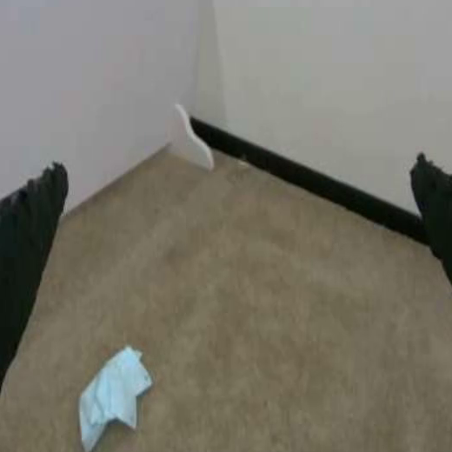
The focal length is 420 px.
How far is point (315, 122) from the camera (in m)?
1.11
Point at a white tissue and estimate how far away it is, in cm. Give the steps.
Pixel: (109, 396)
Opposite edges: (89, 383), (136, 420)
Size in pixels = sqrt((136 - 89)^2 + (420 - 383)^2) = 60 px
True size ≈ 7.5 cm
Depth = focal length * true size / size in pixels = 420 * 7.5 / 60 = 52.5 cm
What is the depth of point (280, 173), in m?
1.18
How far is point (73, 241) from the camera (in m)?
0.83
